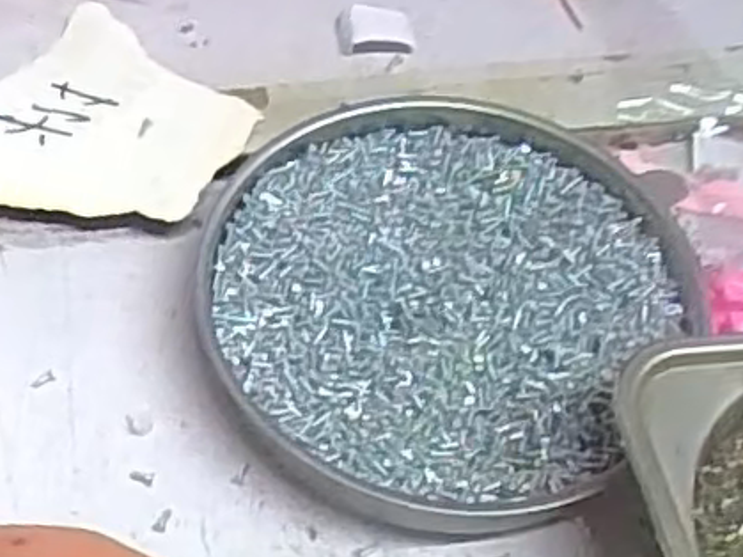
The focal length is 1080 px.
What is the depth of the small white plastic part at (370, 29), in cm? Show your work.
Edge pixels: (335, 29), (411, 29)
Real size ≈ 2.7 cm
Size in pixels = 411 - 335 = 76 px
Depth = focal length · real size / size in pixels = 1080 · 2.7 / 76 = 38.4 cm
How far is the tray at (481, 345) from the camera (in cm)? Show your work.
Edge pixels: (195, 316), (706, 316)
Real size ≈ 14.7 cm
Size in pixels = 706 - 195 = 511 px
Depth = focal length · real size / size in pixels = 1080 · 14.7 / 511 = 31.1 cm
